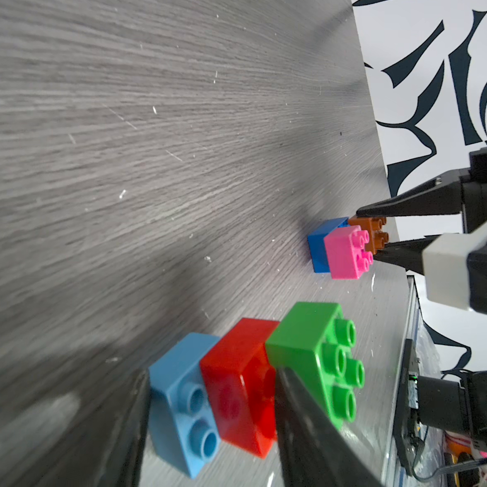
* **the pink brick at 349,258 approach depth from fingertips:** 11 centimetres
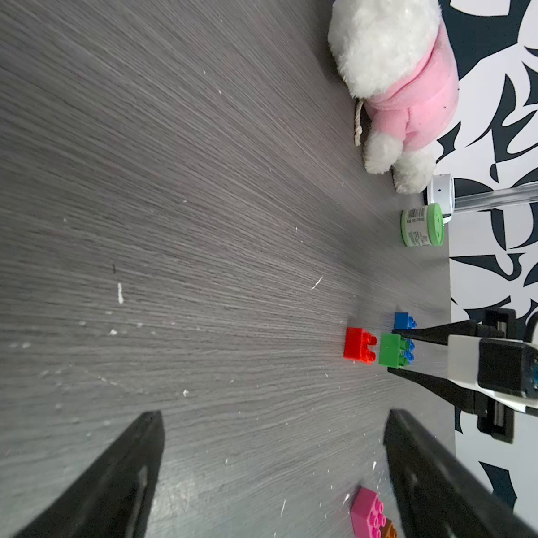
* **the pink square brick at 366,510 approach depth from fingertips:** 10 centimetres
